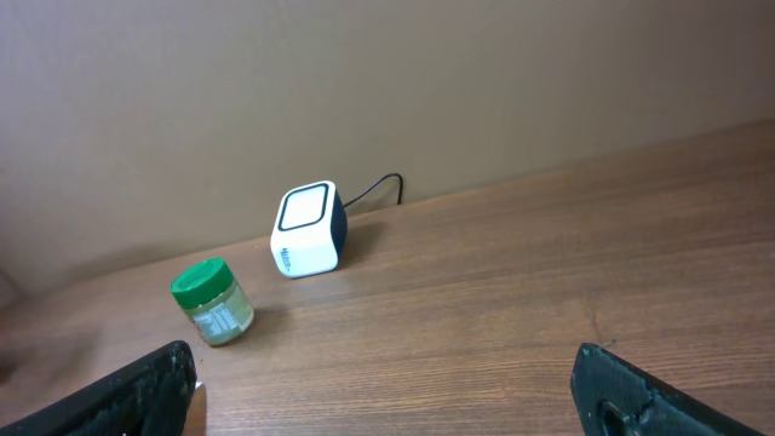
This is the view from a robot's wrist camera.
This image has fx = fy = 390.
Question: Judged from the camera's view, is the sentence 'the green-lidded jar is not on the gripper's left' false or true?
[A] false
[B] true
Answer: [A]

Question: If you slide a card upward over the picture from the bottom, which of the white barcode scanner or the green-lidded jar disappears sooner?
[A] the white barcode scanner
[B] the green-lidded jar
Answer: [B]

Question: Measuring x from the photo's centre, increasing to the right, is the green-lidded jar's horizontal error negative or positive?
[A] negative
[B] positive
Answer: [A]

